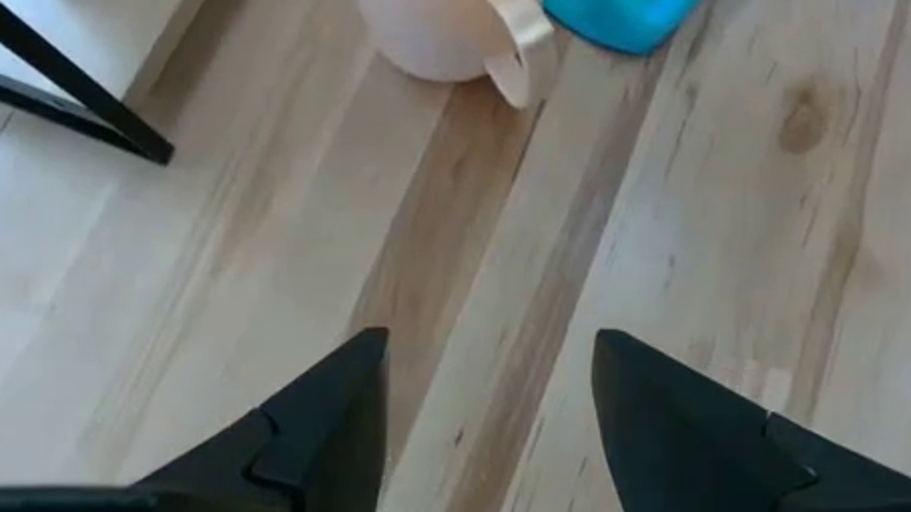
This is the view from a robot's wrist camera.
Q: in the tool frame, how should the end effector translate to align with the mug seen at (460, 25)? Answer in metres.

Left 0.004 metres and up 0.051 metres

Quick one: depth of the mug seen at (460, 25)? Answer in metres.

Around 0.254 metres

